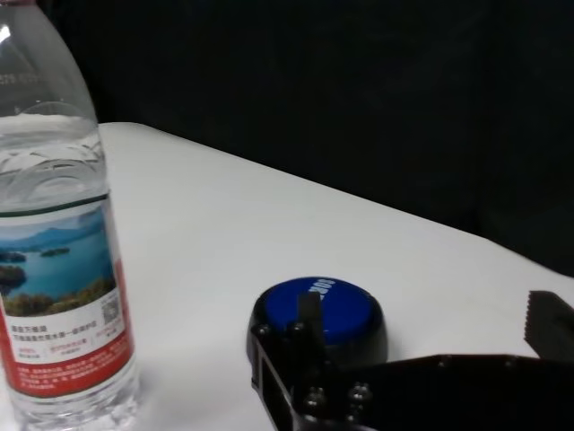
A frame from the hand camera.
Query: What distance is the button @ (345, 312) from the camera at?
[A] 3 in
[B] 6 in
[C] 13 in
Result: C
Query: I'd like to know which is nearer the camera: the surface at (84, 329) or the surface at (390, 109).
[A] the surface at (390, 109)
[B] the surface at (84, 329)
Result: B
Query: Need depth of the surface at (269, 74) from the camera.
[A] 55 in
[B] 37 in
[C] 24 in
Result: C
Query: Of the surface at (308, 315) and the surface at (182, 233), which sits deeper in the scene?
[A] the surface at (308, 315)
[B] the surface at (182, 233)
Result: B
Query: Which of the surface at (220, 154) and the surface at (477, 177) is at the front, depth-wise?
[A] the surface at (477, 177)
[B] the surface at (220, 154)
Result: A
Query: Next, the distance between the surface at (269, 74) and the button @ (345, 312).
[A] 15 in
[B] 22 in
[C] 34 in
[D] 10 in
Result: A
